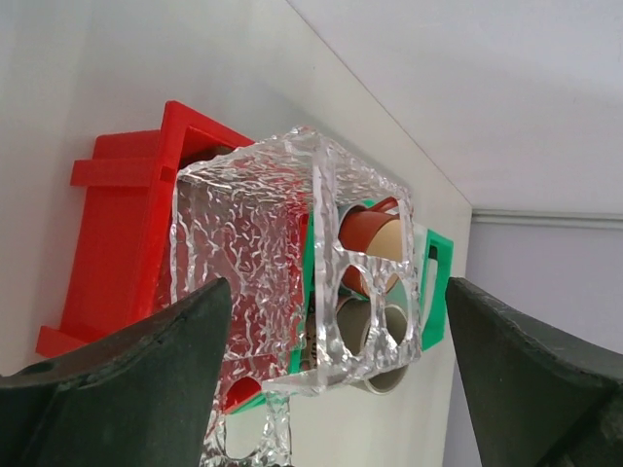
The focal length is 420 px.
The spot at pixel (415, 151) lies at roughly 64.6 cm from the camera.
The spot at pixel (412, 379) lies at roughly 70.8 cm from the camera.
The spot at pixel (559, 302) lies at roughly 87.9 cm from the camera.
